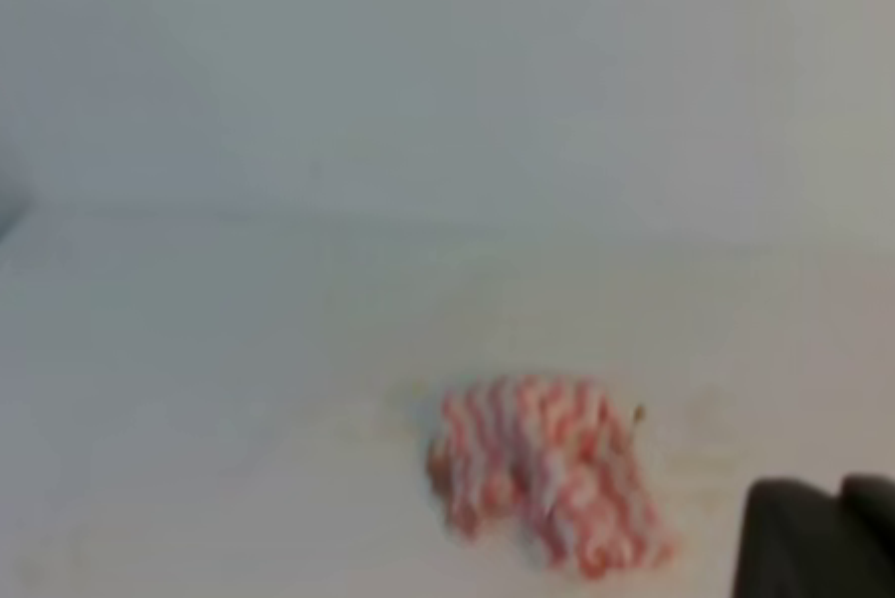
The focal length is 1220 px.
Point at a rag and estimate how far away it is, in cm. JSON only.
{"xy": [544, 472], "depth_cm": 53.8}
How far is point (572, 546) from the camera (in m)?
0.521
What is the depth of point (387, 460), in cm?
60.3
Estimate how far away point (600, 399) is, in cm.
57.6
